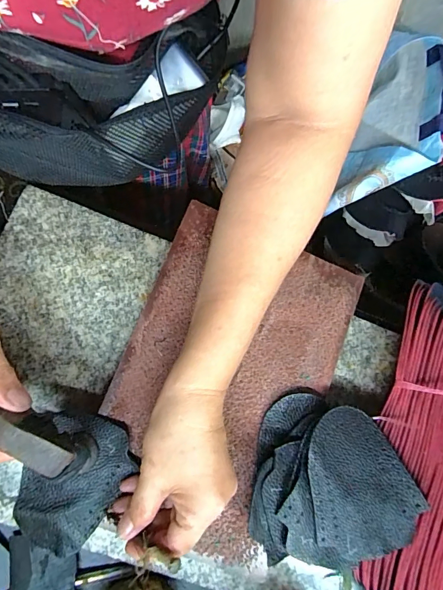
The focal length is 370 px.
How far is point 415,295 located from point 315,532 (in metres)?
0.23

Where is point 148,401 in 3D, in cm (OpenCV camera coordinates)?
(-6.1, 8.9, 31.1)

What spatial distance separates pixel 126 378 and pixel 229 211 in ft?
0.53

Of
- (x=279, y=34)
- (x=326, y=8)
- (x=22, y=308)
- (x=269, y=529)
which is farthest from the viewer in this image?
(x=22, y=308)

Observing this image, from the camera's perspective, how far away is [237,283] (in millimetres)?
260

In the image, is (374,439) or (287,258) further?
(374,439)

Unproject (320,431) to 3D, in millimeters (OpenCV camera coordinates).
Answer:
(81, 112, 303)

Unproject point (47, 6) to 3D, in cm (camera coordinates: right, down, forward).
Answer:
(-9.7, -16.1, 20.7)

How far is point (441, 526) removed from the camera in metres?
0.30

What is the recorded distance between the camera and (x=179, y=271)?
327mm

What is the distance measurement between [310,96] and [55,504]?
0.34 metres

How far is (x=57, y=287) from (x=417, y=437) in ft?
1.12

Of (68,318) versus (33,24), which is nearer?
(33,24)

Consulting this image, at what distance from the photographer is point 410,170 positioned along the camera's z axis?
0.49 meters

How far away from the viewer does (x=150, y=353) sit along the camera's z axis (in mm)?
316

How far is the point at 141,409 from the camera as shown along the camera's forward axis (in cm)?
30.9

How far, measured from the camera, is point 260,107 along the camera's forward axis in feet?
0.87

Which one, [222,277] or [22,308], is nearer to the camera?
[222,277]

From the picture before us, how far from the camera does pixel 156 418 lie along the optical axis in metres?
0.26

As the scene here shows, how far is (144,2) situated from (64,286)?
8.74 inches

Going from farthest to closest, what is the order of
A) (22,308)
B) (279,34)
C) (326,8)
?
(22,308), (279,34), (326,8)

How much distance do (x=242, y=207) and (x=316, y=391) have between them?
0.583 feet

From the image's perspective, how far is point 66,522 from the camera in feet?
0.94
